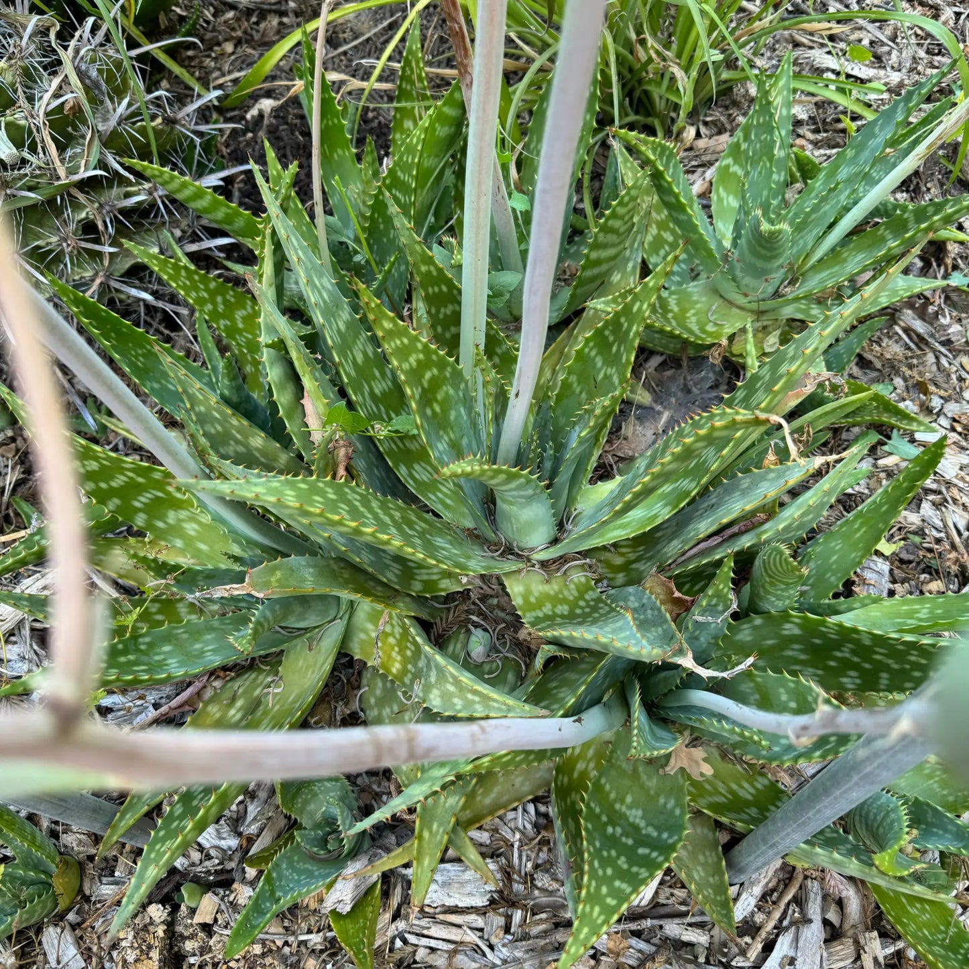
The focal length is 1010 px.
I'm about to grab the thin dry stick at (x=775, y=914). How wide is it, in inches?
Approx. 0.3 inches
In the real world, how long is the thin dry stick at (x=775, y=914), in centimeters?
Approx. 7.0 centimeters
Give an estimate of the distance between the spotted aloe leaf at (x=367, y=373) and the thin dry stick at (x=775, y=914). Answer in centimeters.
Approx. 44.4 centimeters
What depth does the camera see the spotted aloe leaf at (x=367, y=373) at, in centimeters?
Approx. 63.6 centimeters
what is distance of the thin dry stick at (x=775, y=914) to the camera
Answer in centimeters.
Approx. 66.8 centimeters
